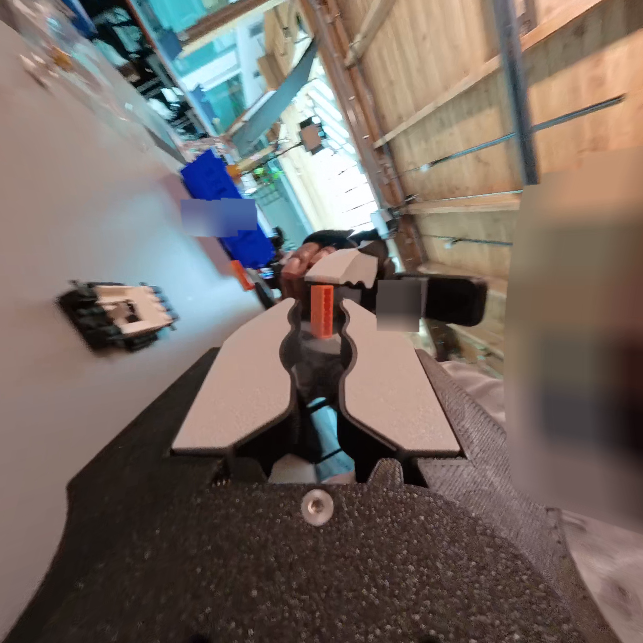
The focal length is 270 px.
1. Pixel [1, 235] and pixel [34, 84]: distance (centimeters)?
roughly 22 cm
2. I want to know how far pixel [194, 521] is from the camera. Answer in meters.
roughly 0.05 m
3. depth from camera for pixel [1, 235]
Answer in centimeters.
roughly 13 cm
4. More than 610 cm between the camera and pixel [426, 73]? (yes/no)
no
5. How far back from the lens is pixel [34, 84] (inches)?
roughly 9 in
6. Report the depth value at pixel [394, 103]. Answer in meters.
roughly 4.15 m
